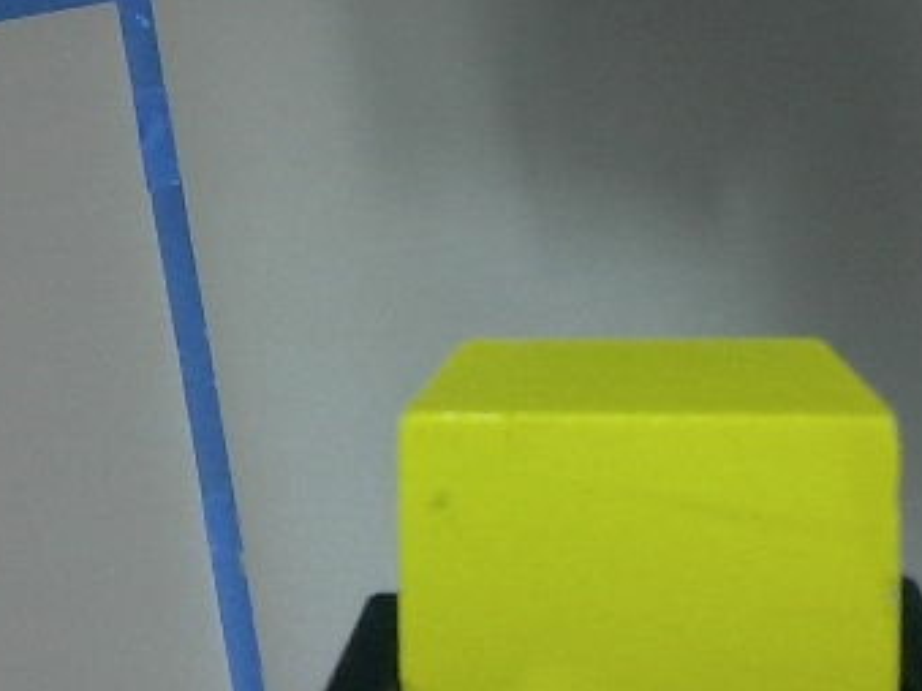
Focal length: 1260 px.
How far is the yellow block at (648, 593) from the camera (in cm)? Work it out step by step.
True size ≈ 5.2 cm
Endpoints: (403, 593), (898, 593)
Size in the image = 898 - 403 = 495 px
Depth = focal length * true size / size in the image = 1260 * 5.2 / 495 = 13.2 cm
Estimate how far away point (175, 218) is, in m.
0.359
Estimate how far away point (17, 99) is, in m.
0.359
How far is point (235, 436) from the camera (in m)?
0.363
